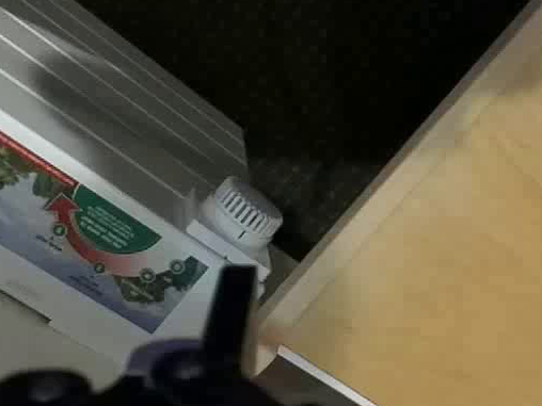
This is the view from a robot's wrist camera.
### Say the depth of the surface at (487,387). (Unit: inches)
The photo places the surface at (487,387) at a depth of 23.2 in.

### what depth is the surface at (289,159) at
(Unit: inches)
The distance between the camera and the surface at (289,159) comes out to 49.5 in.

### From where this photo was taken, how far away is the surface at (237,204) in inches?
The surface at (237,204) is at a depth of 25.3 in.

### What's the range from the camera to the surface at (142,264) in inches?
The surface at (142,264) lies at roughly 24.9 in from the camera.

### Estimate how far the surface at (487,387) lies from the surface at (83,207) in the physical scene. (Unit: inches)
The distance of the surface at (83,207) from the surface at (487,387) is about 13.3 in.

